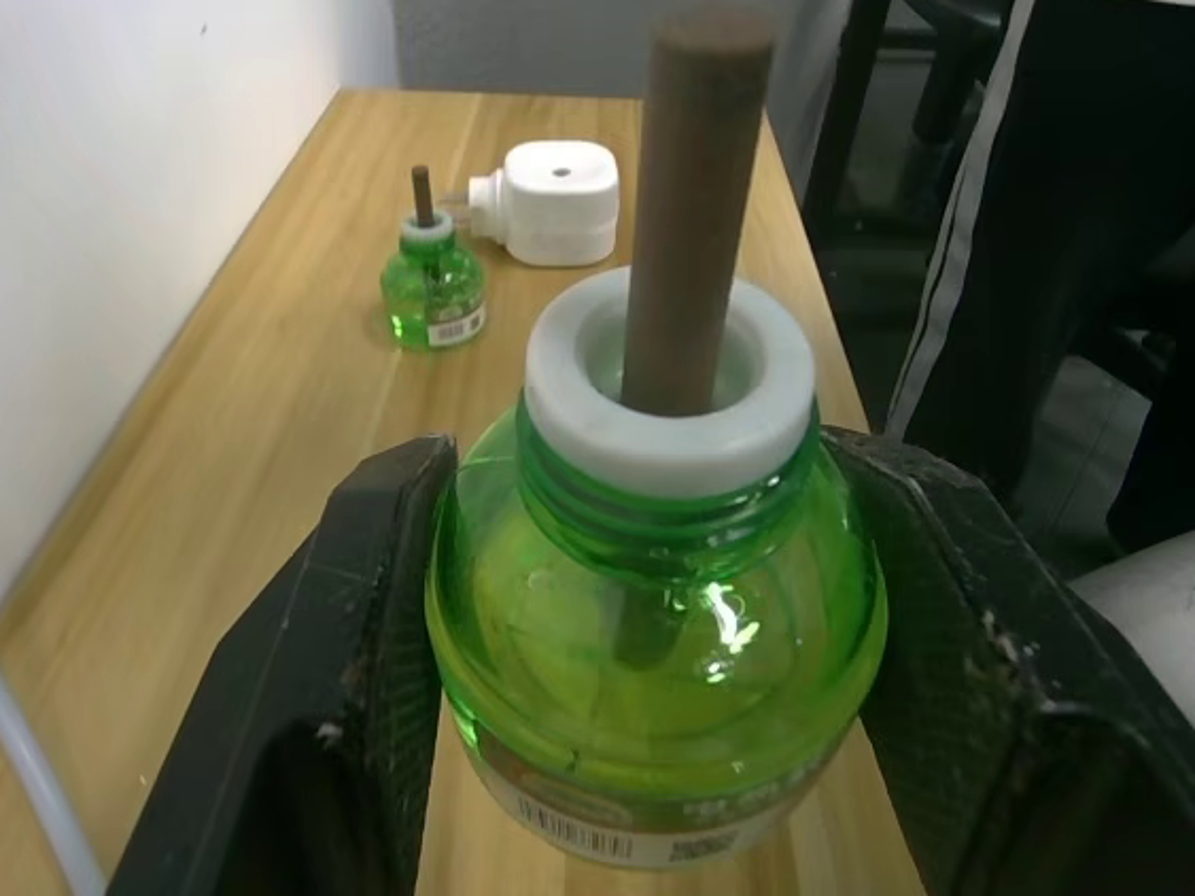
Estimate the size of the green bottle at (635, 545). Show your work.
True size: about 5.1 cm
Endpoints: (556, 300), (733, 848)
Size in pixels = sqrt((733 - 556)^2 + (848 - 300)^2) = 576 px
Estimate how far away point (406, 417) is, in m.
0.345
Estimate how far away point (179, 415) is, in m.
0.345
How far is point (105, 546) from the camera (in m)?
0.291
